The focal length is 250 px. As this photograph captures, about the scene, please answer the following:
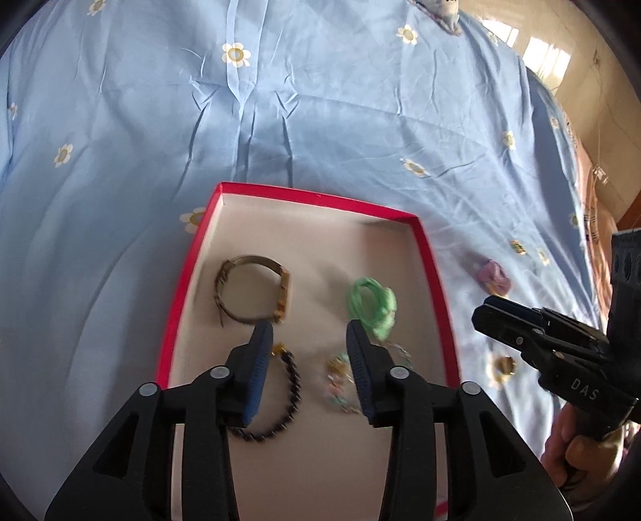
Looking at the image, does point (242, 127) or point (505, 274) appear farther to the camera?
point (242, 127)

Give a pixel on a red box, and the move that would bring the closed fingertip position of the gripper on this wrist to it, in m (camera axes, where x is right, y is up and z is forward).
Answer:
[321,196], offset (0.012, 0.099, 0.101)

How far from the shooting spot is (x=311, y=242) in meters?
0.23

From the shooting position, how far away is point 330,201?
0.24 metres

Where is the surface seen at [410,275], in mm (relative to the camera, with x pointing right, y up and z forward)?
(100, -12, 230)

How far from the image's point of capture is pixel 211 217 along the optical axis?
20.4 centimetres

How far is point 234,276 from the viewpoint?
19.2cm

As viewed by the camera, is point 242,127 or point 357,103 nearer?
point 242,127

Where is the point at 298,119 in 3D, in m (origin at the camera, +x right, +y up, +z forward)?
(-0.016, 0.216, 0.325)

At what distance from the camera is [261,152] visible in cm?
29.1

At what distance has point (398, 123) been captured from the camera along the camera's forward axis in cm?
35.4

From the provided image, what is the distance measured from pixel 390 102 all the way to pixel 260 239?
340 millimetres

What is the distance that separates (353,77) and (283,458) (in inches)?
19.12

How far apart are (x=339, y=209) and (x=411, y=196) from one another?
112 mm

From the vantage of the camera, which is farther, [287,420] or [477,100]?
[477,100]

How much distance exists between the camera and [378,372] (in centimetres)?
7.8

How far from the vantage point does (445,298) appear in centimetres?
19.0

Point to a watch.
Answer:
[252, 289]

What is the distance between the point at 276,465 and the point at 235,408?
4.13 inches
